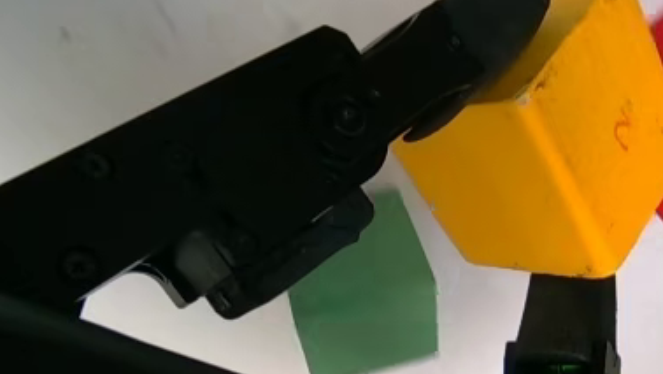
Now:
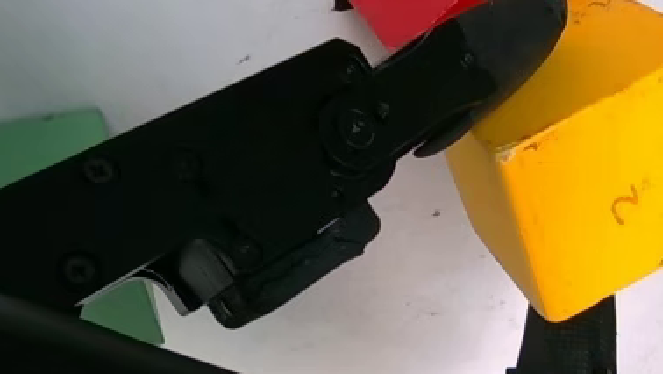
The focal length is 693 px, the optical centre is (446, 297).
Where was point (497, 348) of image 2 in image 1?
[639, 341]
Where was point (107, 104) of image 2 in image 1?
[397, 185]
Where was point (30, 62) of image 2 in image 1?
hidden
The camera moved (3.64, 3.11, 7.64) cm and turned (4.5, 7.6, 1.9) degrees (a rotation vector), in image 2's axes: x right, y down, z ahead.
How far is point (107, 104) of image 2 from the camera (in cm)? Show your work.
Same point in image 1: (397, 185)
Lens distortion: small
With the camera's turn undone = (397, 185) rotated by (-4.5, -7.6, -1.9) degrees = (301, 242)
Shift in x = 301 − 107 = 194 px
Pixels from centre = 301 − 446 = -145 px
Depth = (focal length × move right − pixels from centre × move ahead) / shift = (693 × 3.64 − (-145) × 7.64) / 194 = (2522.52 − (-1107.8)) / 194 = 3630.32 / 194 = 18.7 cm
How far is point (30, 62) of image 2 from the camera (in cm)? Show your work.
Same point in image 1: hidden, so can't triangulate
Estimated depth ≈ 16.9 cm
